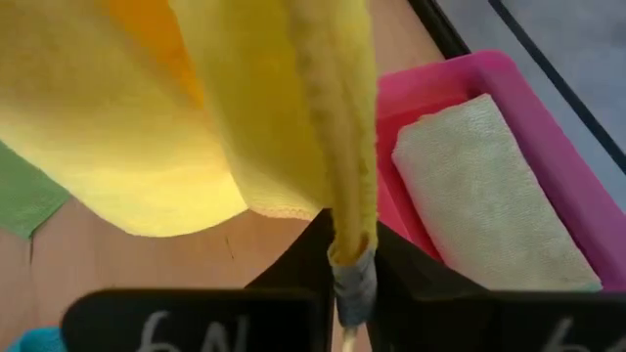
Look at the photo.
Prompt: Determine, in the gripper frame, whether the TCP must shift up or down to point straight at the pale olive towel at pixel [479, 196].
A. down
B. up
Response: A.

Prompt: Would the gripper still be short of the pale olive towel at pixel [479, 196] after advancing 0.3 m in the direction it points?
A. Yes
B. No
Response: B.

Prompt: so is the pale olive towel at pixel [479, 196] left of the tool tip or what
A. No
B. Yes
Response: A.

